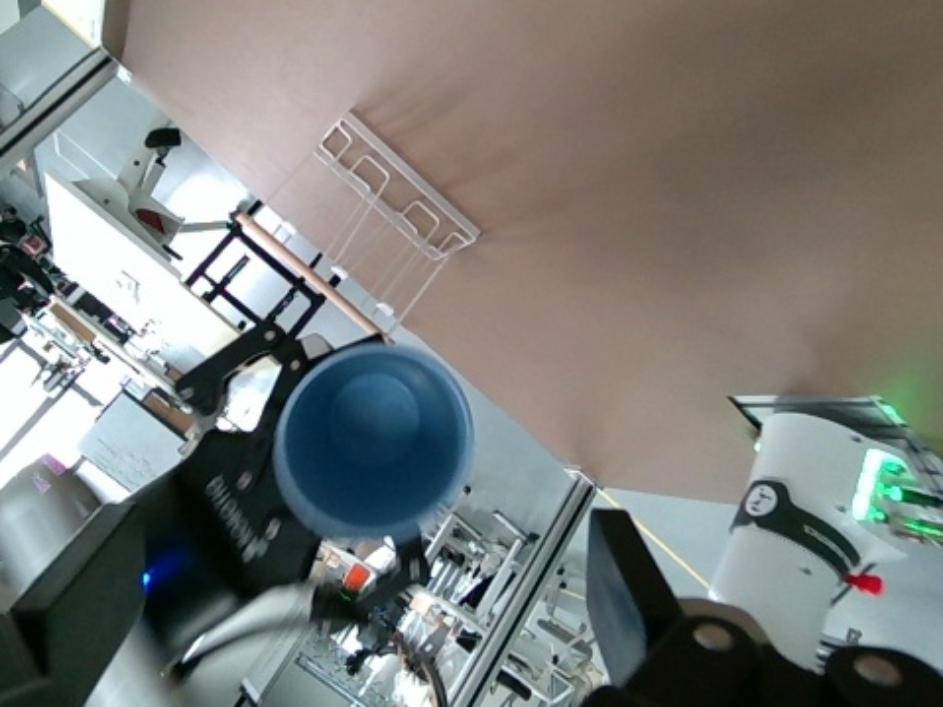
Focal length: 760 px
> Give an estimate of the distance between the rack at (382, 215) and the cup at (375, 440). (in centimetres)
81.3 centimetres
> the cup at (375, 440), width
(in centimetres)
7.3 centimetres
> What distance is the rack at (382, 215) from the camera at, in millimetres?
1094 millimetres
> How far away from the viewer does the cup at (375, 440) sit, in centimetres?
29.1 centimetres
